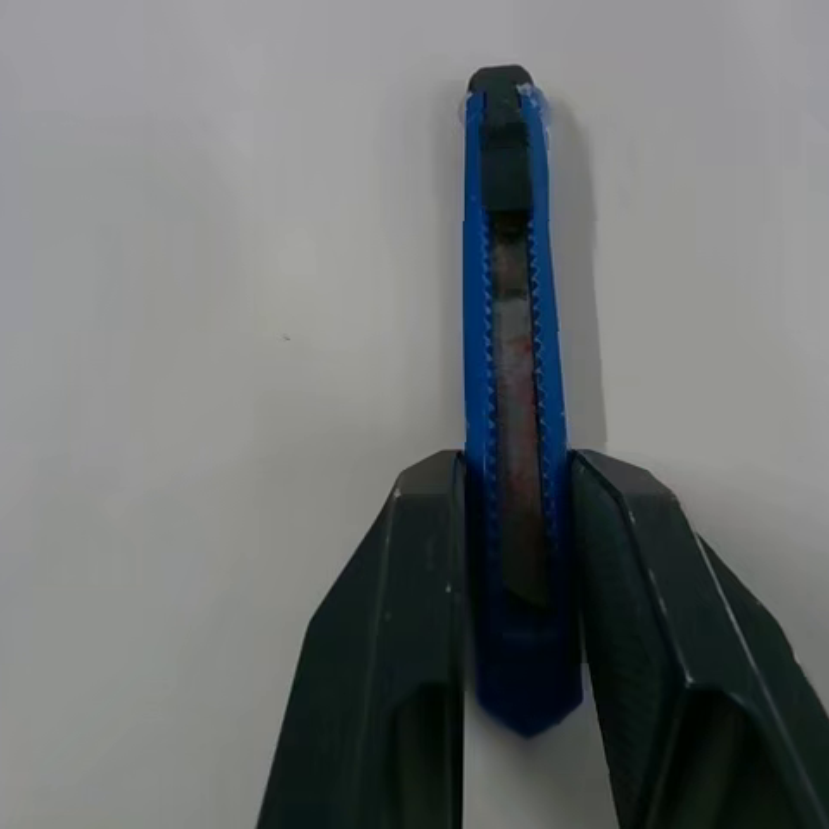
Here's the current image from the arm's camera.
Relative to the camera, the blue cutter sits at a depth of ten centimetres.
